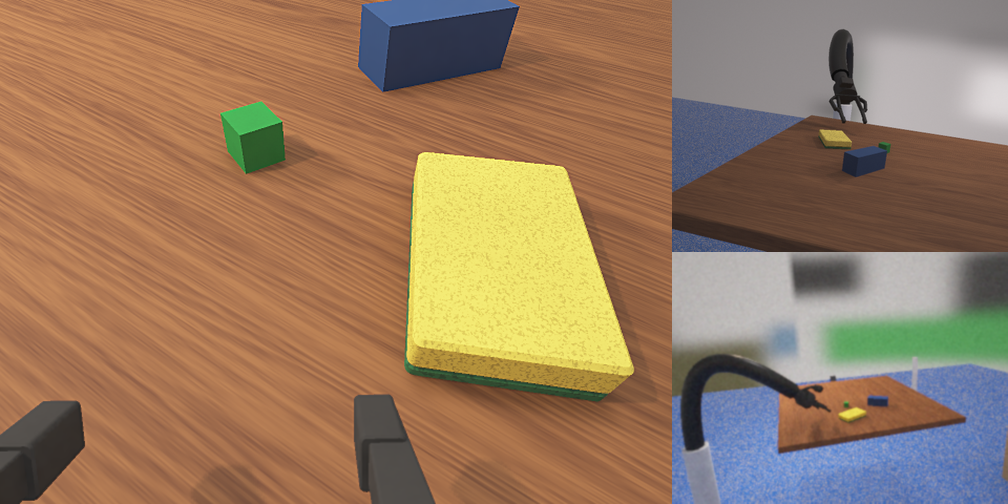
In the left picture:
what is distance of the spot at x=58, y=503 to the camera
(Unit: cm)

It's roughly 13.5 cm from the lens.

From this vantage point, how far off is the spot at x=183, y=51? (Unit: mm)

Its depth is about 347 mm.

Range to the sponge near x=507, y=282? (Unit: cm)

16.7 cm or so.

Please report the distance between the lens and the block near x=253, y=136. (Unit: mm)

Looks like 232 mm.

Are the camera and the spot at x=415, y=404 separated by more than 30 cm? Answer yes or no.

No

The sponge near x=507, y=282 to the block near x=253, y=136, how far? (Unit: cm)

That's roughly 14.7 cm.

